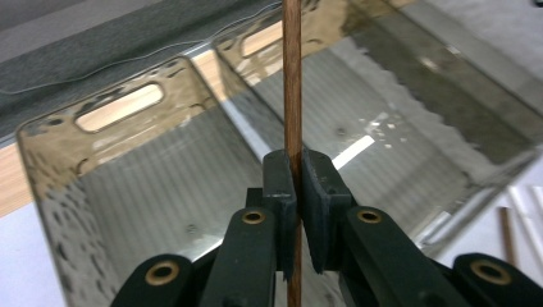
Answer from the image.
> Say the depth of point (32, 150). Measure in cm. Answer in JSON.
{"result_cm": 22.7}
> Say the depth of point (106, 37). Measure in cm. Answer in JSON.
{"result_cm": 129.1}
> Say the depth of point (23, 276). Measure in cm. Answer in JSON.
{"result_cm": 24.2}
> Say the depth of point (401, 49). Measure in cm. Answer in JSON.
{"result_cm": 30.4}
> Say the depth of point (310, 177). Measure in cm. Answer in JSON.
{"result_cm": 8.4}
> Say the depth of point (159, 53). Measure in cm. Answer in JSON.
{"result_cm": 126.0}
